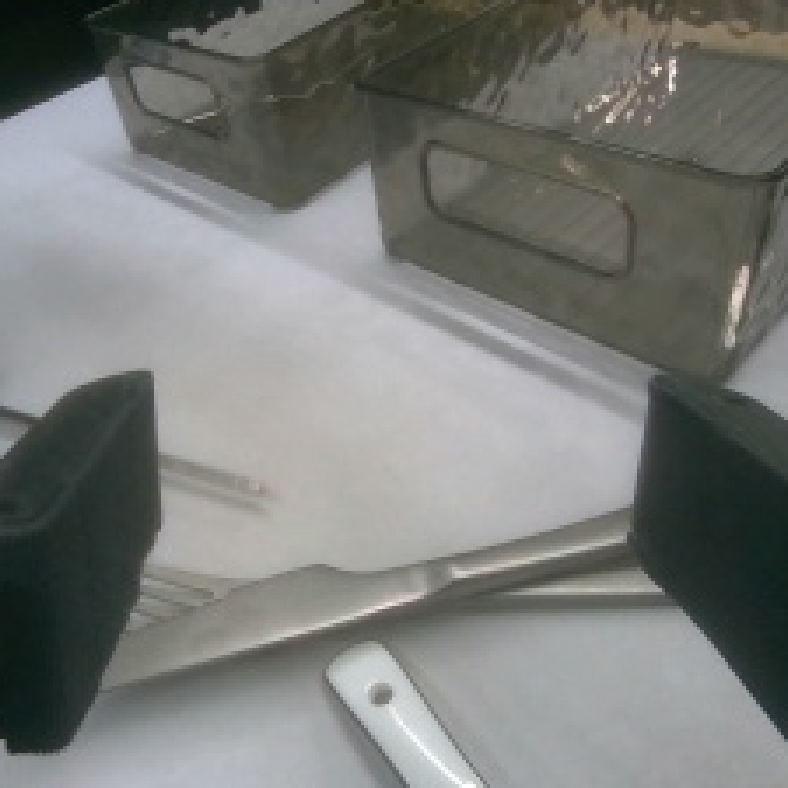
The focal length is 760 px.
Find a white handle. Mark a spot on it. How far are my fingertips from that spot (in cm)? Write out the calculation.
Where the fingertips would meet: pixel (388, 412), depth ≈ 11.2 cm
White handle: pixel (372, 688), depth ≈ 18.1 cm
Ahead = object depth − fingertip depth = 18.1 − 11.2 = 6.9 cm
Right of the fingertips ≈ 0.2 cm
Down from the fingertips ≈ 7.0 cm
Straight-line distance = √(ahead² + right² + down²) = √(6.9² + 0.2² + 7.0²) = 9.8 cm
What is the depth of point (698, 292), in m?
0.225
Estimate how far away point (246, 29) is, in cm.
49.1
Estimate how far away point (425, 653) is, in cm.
19.6
